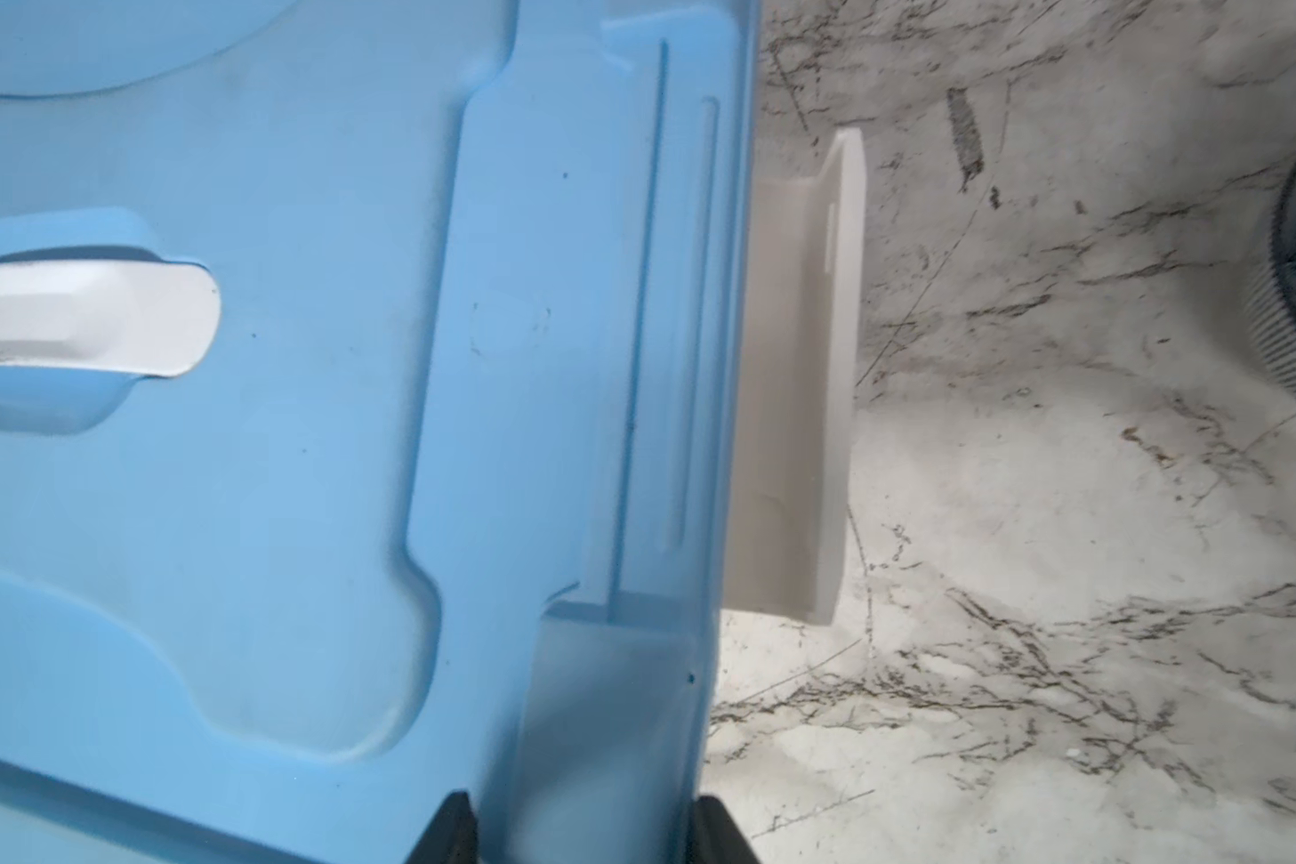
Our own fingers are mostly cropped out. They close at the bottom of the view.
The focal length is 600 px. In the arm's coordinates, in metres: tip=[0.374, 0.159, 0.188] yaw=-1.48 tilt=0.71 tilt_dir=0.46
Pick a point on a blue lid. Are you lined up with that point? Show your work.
Blue lid: pixel (245, 601)
Going straight down, the gripper lands at: (578, 830)
Gap right in the picture ≈ -0.068 m
Gap up in the picture ≈ 0.033 m
Picture right, in the arm's axes = (cos(yaw), sin(yaw)) = (cos(-1.48), sin(-1.48)) = (0.091, -0.996)
Picture up, in the arm's axes = (-sin(yaw), cos(yaw)) = (0.996, 0.091)
Move = gap right × picture right + gap up × picture up = -0.068 × (0.091, -0.996) + 0.033 × (0.996, 0.091) = (0.027, 0.071) m
Target = tip + move = (0.374, 0.159) + (0.027, 0.071) = (0.401, 0.230) m
Length of the move = √(0.027² + 0.071²) = 0.076 m
Lined up (within 0.02 m)? 0.076 ≥ 0.02, so no
